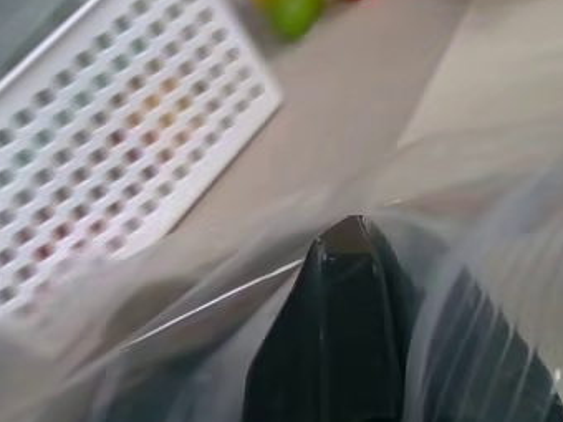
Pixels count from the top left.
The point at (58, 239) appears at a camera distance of 0.38 m.
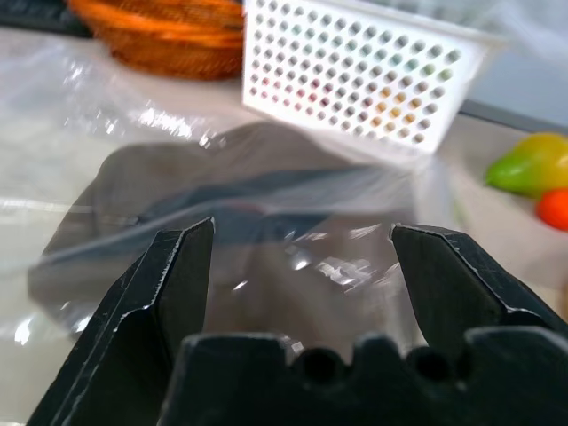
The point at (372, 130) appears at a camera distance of 0.36 m.
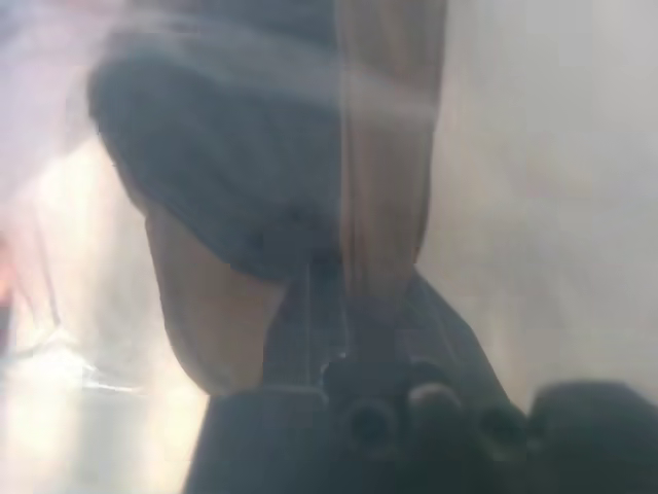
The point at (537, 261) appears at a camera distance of 0.12 m.
